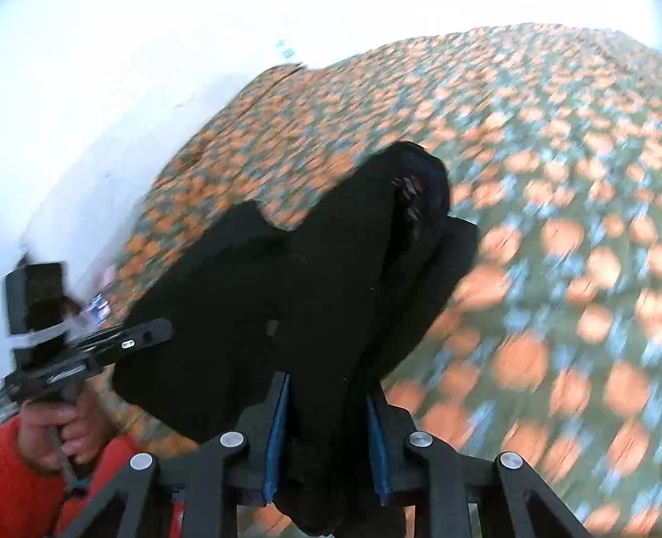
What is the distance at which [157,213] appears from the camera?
78.9 centimetres

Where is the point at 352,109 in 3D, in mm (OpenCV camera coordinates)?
(64, -473, 807)

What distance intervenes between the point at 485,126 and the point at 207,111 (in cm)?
117.1

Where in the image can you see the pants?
[310, 280]

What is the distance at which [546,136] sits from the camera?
1.119ft

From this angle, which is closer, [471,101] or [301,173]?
[471,101]

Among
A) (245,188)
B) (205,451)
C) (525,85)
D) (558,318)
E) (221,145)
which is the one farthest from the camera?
(221,145)

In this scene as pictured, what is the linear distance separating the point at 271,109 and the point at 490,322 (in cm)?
117.1

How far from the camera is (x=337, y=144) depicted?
678 millimetres

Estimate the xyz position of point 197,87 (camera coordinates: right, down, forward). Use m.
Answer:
(-0.595, -0.849, 1.115)

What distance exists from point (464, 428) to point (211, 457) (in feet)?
0.69

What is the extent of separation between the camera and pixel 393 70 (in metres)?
0.92

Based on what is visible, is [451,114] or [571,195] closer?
[571,195]

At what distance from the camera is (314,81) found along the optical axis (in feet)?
4.14

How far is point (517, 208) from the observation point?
0.997 ft

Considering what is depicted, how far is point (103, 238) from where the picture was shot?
3.076 feet

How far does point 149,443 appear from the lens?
38.2 centimetres

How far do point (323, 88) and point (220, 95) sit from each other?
47.6cm
